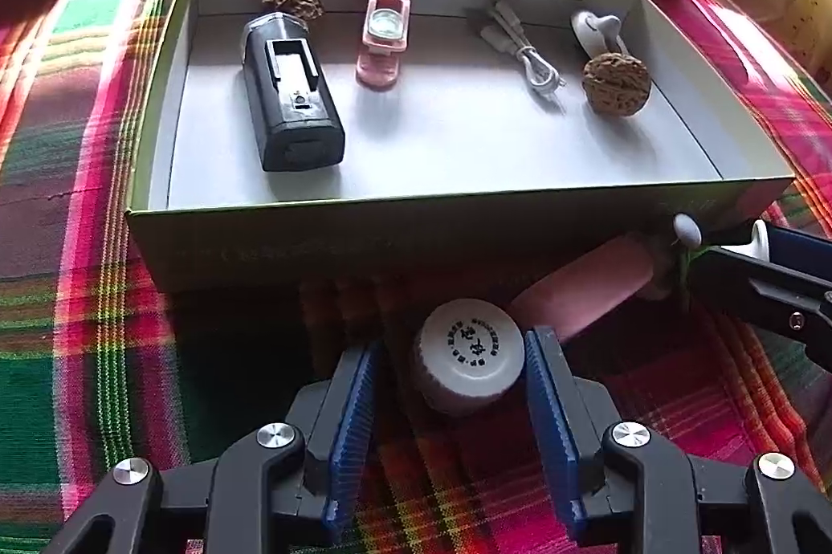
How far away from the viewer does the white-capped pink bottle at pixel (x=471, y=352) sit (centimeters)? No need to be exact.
Roughly 12 cm from the viewpoint.
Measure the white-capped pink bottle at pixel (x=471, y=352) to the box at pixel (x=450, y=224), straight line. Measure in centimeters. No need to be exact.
Approximately 3 cm.
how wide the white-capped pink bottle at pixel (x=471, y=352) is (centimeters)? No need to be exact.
Around 3 cm, I'd say.
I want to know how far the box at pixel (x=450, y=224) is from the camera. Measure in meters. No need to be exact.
0.13 m from the camera.
